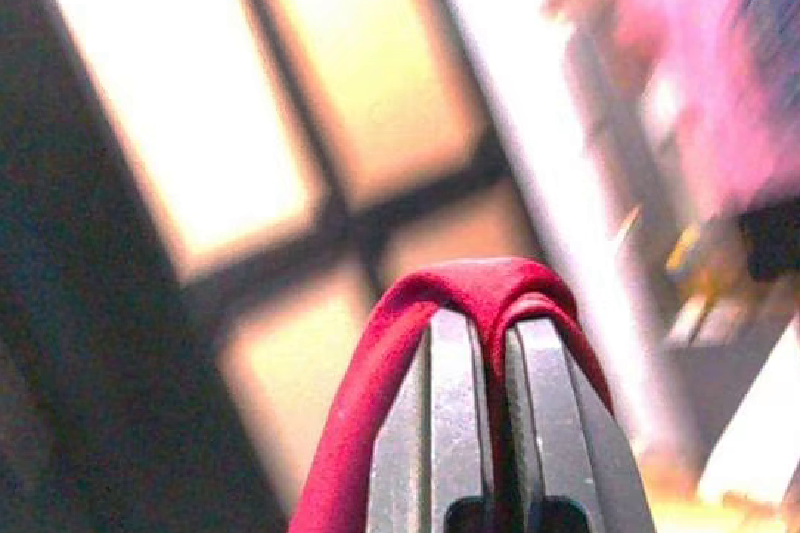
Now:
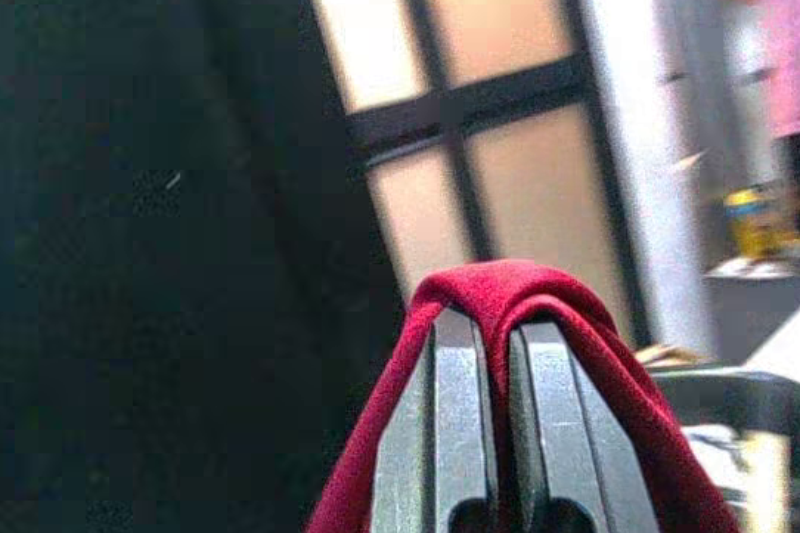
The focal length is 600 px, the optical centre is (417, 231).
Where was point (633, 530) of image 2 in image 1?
on the gripper
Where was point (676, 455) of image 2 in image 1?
on the gripper
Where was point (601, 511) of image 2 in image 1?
on the gripper
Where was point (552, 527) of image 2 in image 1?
on the gripper
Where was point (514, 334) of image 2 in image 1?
on the gripper
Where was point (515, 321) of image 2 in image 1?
on the gripper
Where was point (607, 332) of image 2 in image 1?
on the gripper
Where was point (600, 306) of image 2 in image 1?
on the gripper
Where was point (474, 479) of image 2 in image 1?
on the gripper
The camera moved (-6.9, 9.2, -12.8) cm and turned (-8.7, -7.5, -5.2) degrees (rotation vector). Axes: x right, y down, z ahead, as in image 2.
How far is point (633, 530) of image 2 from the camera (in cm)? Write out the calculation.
In image 1: it moves with the camera, so can't triangulate
Depth ≈ 6.4 cm
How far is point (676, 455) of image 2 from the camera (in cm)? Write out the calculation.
In image 1: it moves with the camera, so can't triangulate
Depth ≈ 8.4 cm
